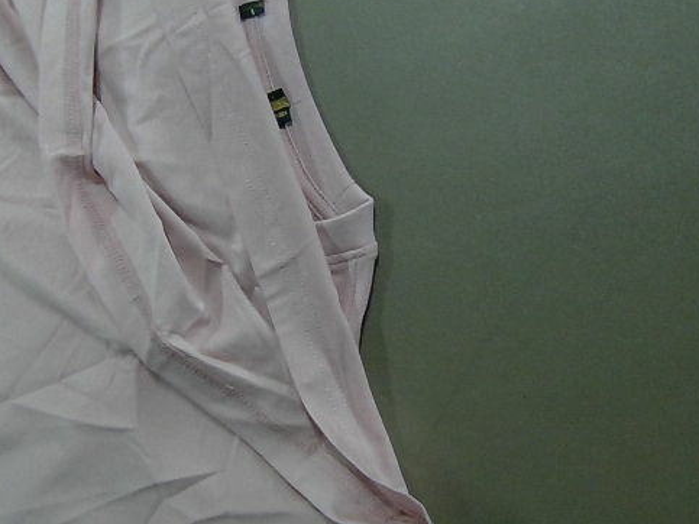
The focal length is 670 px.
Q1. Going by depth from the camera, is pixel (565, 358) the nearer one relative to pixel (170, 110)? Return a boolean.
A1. True

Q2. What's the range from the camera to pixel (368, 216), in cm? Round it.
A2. 30 cm

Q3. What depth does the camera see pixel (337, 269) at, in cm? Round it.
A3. 30 cm

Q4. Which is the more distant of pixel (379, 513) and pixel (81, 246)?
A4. Pixel (81, 246)

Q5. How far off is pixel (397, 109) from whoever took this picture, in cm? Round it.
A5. 30 cm

